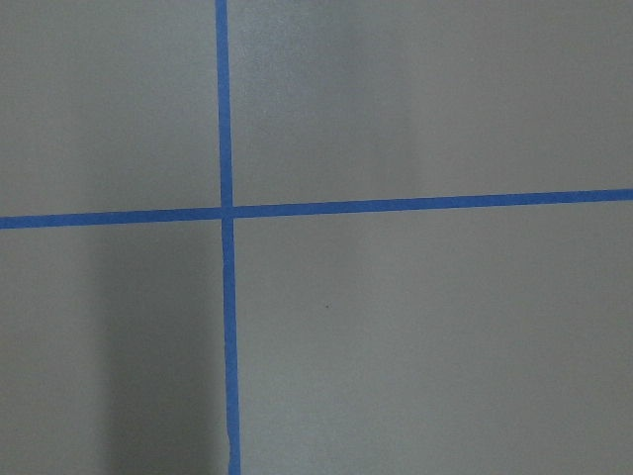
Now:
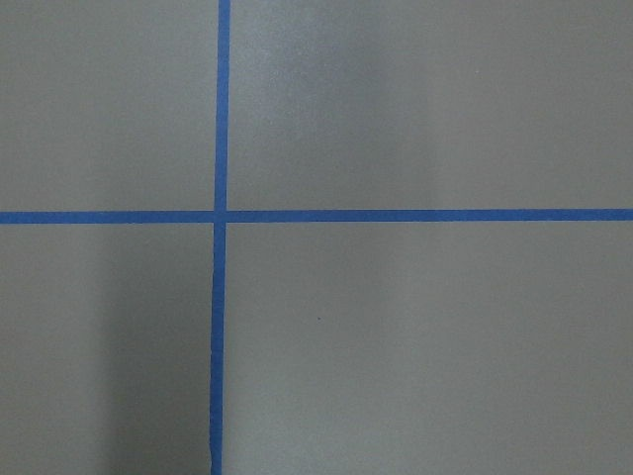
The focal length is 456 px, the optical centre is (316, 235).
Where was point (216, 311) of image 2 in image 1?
[227, 304]
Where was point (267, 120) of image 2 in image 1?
[268, 115]
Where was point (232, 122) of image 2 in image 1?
[235, 119]
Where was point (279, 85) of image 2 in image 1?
[279, 80]
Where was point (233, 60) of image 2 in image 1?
[233, 57]
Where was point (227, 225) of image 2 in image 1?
[235, 220]
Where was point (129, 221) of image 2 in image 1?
[138, 220]
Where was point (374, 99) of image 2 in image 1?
[372, 91]
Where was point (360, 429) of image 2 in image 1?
[370, 410]
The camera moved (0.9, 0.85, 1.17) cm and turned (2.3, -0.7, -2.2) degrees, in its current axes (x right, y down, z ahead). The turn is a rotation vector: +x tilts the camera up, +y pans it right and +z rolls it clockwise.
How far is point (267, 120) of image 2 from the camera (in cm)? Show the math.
Match in image 1: (268, 115)
Lens distortion: small
Without the rotation = (268, 115) rotated by (-2.3, 0.7, 2.2) degrees = (278, 133)
Parallax in y = 133 − 120 = 13 px
Pixels from centre = 133 − 235 = -102 px
Depth = (focal length × move down − pixels from centre × move ahead) ÷ parallax = (456 × 0.85 − (-102) × 1.17) ÷ 13 = (387.6 − (-119.34)) ÷ 13 = 506.94 ÷ 13 = 39.0 cm
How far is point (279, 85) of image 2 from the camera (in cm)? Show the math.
Match in image 1: (279, 80)
Lens distortion: small
Without the rotation = (279, 80) rotated by (-2.3, 0.7, 2.2) degrees = (291, 99)
Parallax in y = 99 − 85 = 14 px
Pixels from centre = 99 − 235 = -136 px
Depth = (focal length × move down − pixels from centre × move ahead) ÷ parallax = (456 × 0.85 − (-136) × 1.17) ÷ 14 = (387.6 − (-159.12)) ÷ 14 = 546.72 ÷ 14 = 39.1 cm
